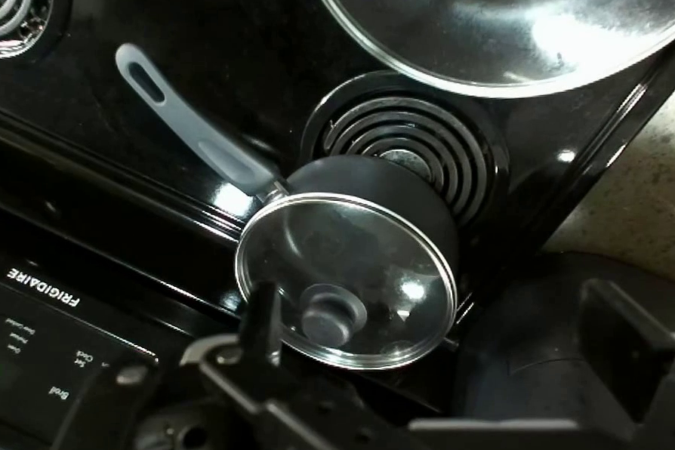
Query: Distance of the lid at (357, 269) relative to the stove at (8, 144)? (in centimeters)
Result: 40.4cm.
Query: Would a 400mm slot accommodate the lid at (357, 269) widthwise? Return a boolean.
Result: True
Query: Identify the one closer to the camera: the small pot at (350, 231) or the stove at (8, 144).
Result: The small pot.
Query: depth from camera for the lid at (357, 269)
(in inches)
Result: 18.5in.
